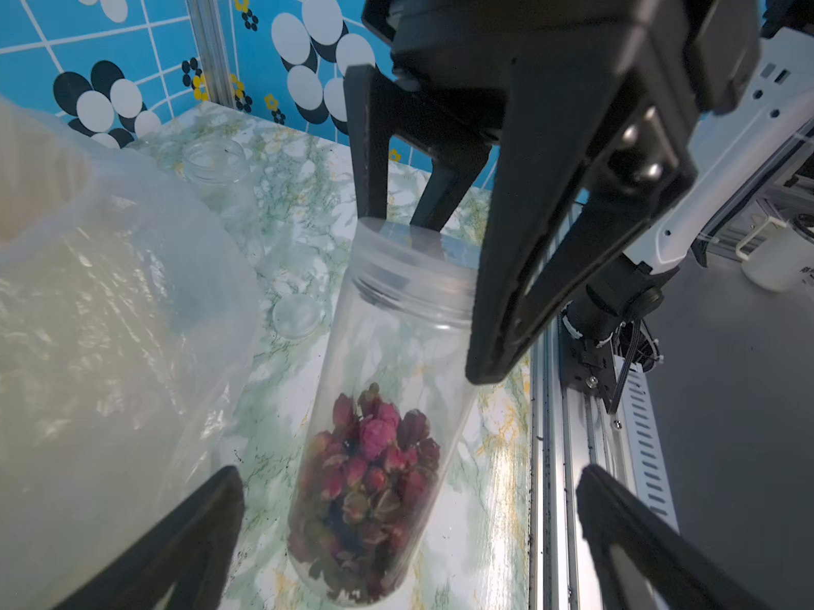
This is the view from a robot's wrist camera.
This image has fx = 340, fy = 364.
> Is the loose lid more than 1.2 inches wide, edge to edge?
yes
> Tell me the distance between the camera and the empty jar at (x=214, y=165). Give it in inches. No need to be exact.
23
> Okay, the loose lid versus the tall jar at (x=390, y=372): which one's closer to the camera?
tall jar
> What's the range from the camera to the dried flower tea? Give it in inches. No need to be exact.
5
